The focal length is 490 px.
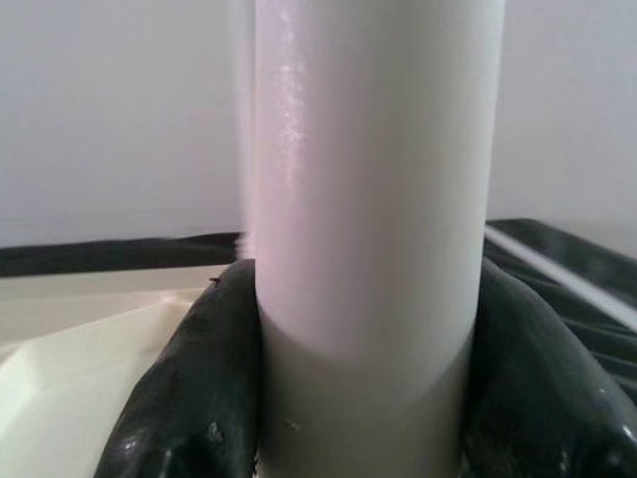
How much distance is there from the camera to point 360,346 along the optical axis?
6.4cm

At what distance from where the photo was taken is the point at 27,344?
26.2 cm

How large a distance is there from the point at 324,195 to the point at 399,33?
0.021 m

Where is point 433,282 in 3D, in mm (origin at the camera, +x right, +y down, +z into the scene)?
(15, 6, 63)

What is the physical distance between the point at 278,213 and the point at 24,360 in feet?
0.838

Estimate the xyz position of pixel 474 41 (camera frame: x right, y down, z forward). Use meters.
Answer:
(0.019, -0.024, 0.060)

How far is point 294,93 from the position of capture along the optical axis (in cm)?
6.2

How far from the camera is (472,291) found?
68 mm

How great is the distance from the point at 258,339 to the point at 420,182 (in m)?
0.032

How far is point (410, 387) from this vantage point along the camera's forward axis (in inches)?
2.57

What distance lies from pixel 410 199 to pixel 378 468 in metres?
0.038

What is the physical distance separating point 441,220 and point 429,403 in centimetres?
2.5

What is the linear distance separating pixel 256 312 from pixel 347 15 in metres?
0.042

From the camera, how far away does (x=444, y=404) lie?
6.8 cm

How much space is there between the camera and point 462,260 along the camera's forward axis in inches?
2.56

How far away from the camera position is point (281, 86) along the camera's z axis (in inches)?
2.47

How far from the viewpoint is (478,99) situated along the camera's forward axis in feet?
0.205

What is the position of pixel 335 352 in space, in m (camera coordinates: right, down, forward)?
(0.002, 0.015, 0.064)
